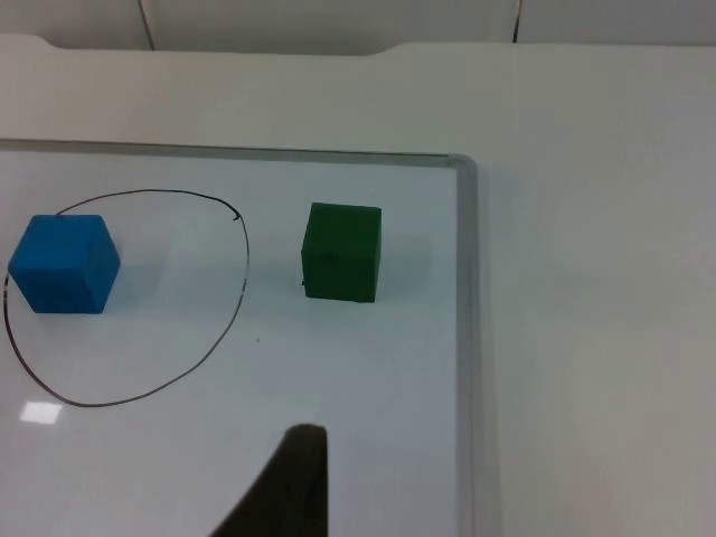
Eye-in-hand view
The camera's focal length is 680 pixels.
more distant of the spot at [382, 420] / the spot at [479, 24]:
The spot at [479, 24].
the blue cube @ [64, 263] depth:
45.0 cm.
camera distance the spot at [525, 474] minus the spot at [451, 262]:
-11.0 cm.
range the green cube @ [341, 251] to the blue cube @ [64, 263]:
18.2 cm.
